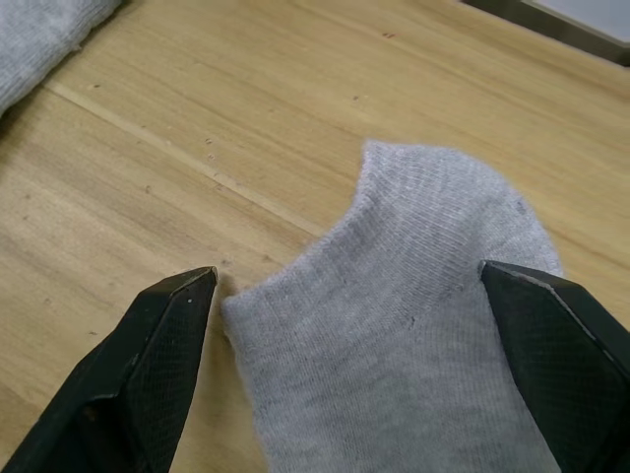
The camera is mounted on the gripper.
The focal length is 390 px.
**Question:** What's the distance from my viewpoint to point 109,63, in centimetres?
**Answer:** 14

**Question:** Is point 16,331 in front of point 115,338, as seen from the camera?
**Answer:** no

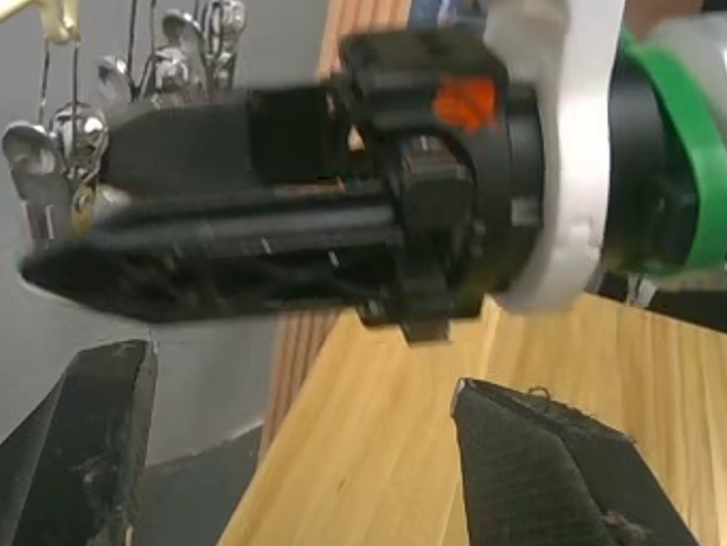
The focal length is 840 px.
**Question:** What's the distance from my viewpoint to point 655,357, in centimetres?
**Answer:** 54

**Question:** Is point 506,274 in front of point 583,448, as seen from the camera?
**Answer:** no

